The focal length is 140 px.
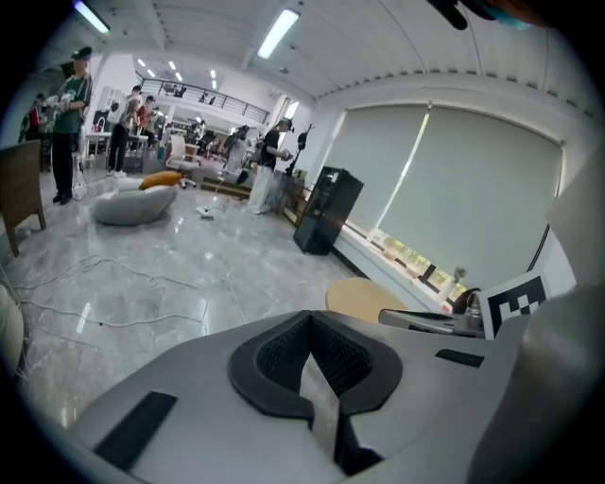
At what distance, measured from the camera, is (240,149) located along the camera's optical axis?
9.971 feet

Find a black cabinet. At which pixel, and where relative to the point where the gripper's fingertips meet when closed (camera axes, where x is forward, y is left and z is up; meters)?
(326,211), offset (1.397, -0.206, 0.364)

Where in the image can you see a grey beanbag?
(133, 203)

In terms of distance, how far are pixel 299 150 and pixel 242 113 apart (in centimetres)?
611.9

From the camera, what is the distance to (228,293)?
80.3 cm

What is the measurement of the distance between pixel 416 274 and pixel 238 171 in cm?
422.7

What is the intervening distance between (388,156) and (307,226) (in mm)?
1500

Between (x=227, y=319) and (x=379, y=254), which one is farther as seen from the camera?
(x=379, y=254)

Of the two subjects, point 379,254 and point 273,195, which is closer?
point 379,254

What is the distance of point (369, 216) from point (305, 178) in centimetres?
160.3

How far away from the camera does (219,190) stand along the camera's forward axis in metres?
2.497

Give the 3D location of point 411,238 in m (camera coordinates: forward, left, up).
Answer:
(1.396, -1.179, 0.015)

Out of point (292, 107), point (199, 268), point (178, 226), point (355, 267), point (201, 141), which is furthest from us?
point (292, 107)

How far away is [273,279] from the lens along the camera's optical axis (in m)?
1.101

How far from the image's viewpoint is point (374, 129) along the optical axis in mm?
1805

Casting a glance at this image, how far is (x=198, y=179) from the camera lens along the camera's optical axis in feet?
8.194

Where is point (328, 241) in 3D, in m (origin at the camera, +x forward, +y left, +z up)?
(1.765, -0.272, -0.018)

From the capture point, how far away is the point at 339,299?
0.500 meters

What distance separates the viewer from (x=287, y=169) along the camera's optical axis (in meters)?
2.190
